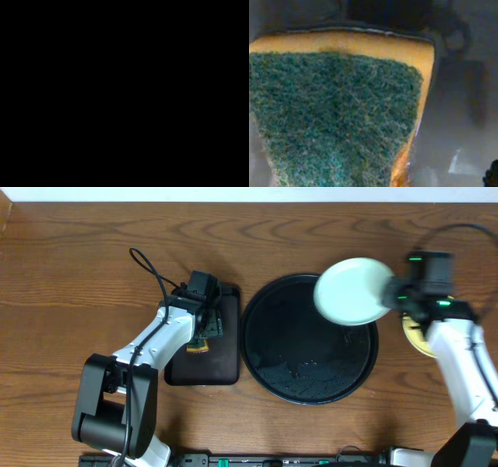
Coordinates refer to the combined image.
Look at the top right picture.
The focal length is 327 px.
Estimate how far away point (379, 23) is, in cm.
11.1
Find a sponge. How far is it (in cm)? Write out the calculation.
Pixel: (336, 132)
Endpoints: (259, 132), (415, 132)
Apparent size = 415 - 259 = 156 px
Physical size ≈ 4.3 cm
Depth = focal length · physical size / apparent size = 327 · 4.3 / 156 = 9.0 cm
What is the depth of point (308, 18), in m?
0.113
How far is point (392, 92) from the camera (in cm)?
8.6
